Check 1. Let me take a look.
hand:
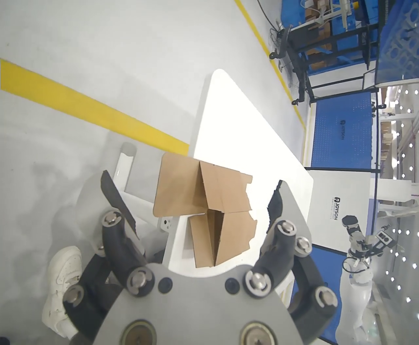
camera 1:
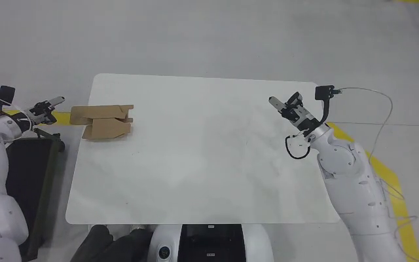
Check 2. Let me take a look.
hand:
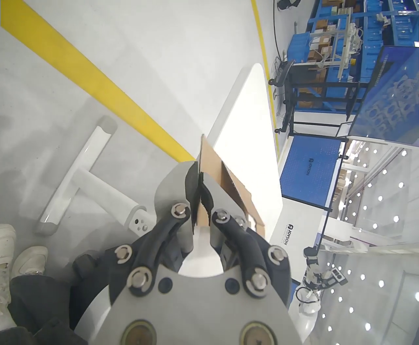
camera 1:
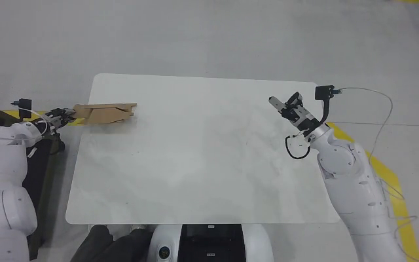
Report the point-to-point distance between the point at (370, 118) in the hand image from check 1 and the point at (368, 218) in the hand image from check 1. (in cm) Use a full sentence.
From the point at (370, 118) in the hand image from check 1 to the point at (368, 218) in the hand image from check 1 it is 174.3 cm.
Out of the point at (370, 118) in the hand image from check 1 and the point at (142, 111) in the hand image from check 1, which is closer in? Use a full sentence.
Measured from the camera, the closer of the point at (370, 118) in the hand image from check 1 and the point at (142, 111) in the hand image from check 1 is the point at (142, 111) in the hand image from check 1.
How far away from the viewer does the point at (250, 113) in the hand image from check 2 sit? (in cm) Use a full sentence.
The estimated depth of the point at (250, 113) in the hand image from check 2 from the camera is 22.5 cm.
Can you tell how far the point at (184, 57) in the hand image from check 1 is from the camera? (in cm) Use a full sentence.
From where the picture was taken, the point at (184, 57) in the hand image from check 1 is about 93.3 cm away.
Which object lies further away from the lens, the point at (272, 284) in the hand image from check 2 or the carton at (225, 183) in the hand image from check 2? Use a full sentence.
Out of the point at (272, 284) in the hand image from check 2 and the carton at (225, 183) in the hand image from check 2, the one further from the camera is the carton at (225, 183) in the hand image from check 2.
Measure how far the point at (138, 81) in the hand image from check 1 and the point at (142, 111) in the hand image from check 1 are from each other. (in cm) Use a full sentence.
The point at (142, 111) in the hand image from check 1 lies at a distance from the point at (138, 81) in the hand image from check 1 of about 14.6 cm.
